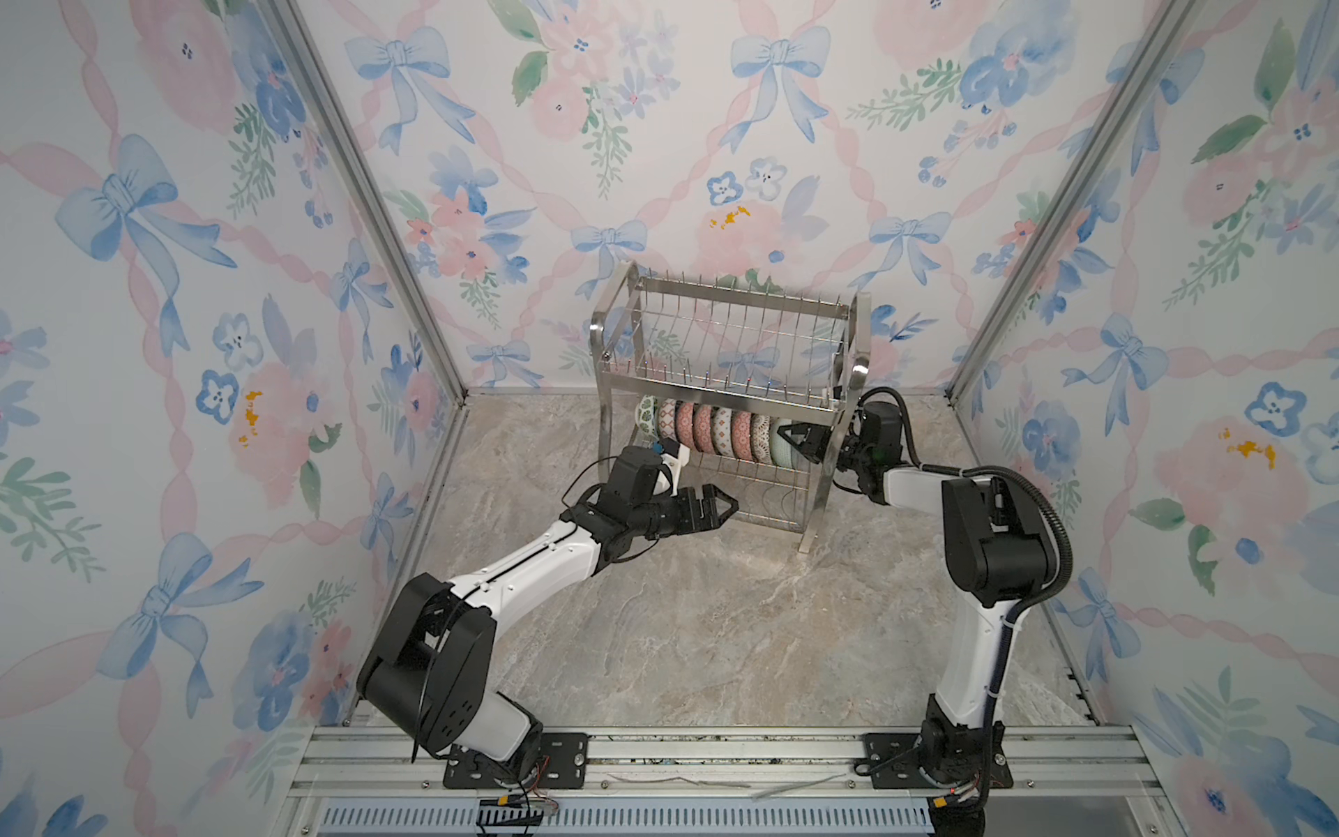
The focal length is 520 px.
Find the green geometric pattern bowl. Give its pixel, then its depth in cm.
(722, 416), 101.7 cm
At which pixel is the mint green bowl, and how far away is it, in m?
(784, 453), 0.991 m
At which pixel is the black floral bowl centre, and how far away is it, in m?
(685, 413), 1.023 m
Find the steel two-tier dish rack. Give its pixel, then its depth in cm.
(754, 384), 127.0 cm
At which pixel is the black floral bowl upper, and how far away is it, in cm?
(742, 441), 99.9 cm
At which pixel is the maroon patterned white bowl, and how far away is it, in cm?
(761, 423), 100.6 cm
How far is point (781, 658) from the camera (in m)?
0.851
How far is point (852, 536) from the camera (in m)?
0.996
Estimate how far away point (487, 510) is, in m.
1.028
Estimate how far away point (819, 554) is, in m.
0.971
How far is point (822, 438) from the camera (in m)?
0.908
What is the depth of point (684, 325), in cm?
115.6
